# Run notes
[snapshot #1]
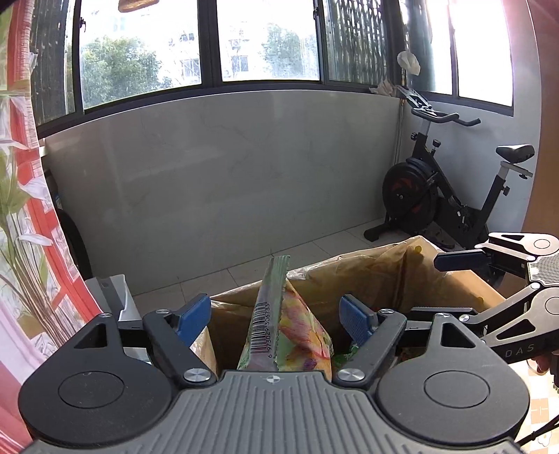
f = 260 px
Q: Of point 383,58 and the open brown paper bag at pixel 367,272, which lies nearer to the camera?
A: open brown paper bag at pixel 367,272
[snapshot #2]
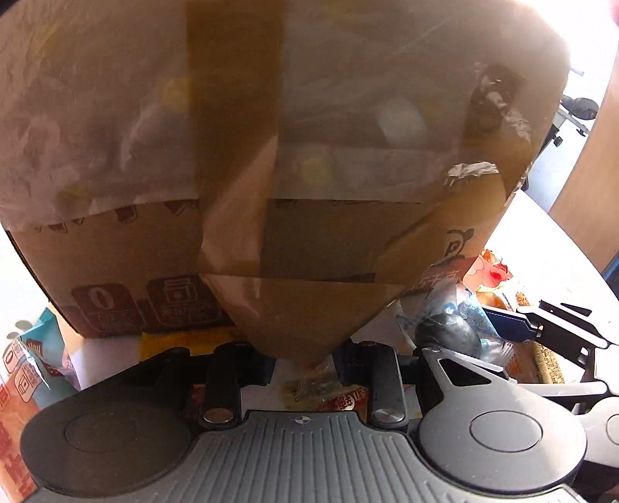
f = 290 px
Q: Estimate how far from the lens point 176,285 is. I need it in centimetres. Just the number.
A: 13
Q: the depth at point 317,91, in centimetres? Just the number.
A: 8
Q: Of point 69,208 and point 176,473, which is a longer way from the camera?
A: point 69,208
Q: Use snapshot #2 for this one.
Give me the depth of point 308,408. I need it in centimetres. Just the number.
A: 14
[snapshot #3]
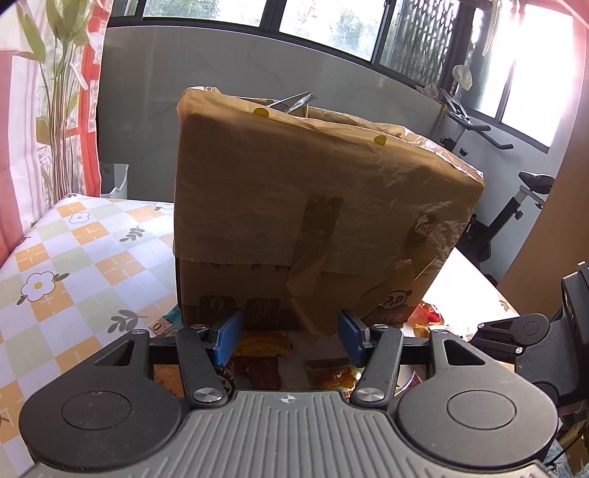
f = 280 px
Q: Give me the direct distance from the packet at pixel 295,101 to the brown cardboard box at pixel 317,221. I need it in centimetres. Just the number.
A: 13
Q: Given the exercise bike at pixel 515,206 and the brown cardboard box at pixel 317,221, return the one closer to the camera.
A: brown cardboard box
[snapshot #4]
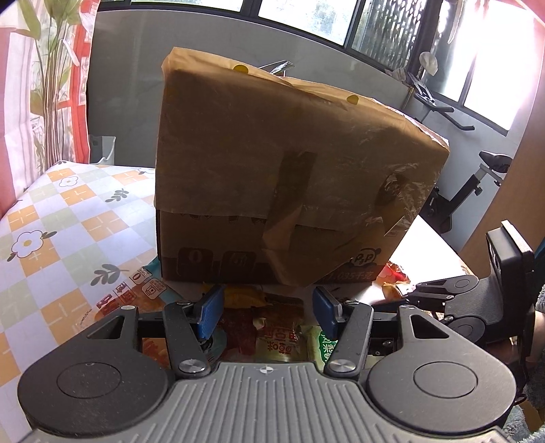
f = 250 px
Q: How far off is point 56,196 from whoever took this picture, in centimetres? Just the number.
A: 31
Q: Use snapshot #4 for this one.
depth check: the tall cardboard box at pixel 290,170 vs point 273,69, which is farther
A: point 273,69
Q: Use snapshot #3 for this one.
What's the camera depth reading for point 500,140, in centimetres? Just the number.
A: 126
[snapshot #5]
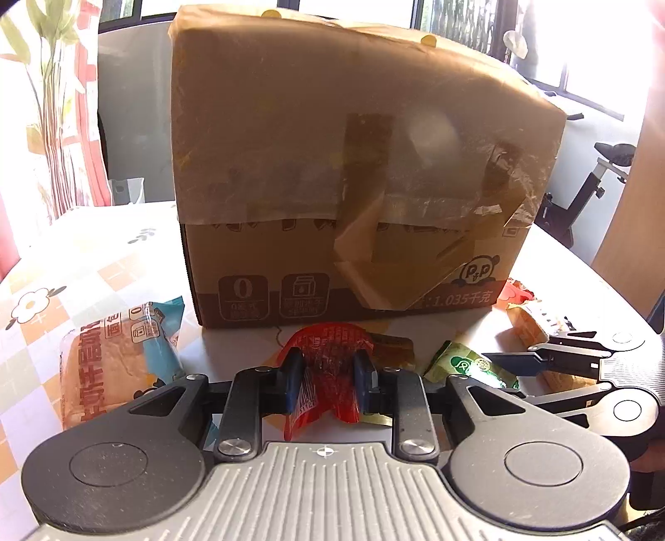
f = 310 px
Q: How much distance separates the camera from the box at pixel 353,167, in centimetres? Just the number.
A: 18
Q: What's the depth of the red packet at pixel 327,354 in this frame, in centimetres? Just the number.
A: 15
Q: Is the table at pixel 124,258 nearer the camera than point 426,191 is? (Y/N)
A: N
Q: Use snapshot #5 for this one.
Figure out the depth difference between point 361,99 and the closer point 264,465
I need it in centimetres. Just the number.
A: 9
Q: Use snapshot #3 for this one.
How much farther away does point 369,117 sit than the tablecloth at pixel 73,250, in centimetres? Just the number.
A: 123
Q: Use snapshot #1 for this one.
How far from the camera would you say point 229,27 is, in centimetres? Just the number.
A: 109
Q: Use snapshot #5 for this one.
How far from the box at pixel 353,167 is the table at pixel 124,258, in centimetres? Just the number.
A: 27
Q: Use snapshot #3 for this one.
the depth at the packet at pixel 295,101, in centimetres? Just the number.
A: 25
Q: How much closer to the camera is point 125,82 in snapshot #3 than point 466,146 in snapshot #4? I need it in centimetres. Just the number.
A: 25
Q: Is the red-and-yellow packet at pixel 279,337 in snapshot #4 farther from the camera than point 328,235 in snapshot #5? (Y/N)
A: Y
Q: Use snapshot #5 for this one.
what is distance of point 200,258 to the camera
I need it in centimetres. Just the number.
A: 19
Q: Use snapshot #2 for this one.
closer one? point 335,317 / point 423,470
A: point 423,470
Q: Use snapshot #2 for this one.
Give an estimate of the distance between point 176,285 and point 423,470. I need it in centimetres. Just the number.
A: 12
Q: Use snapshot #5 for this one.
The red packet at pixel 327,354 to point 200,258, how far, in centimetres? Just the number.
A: 11
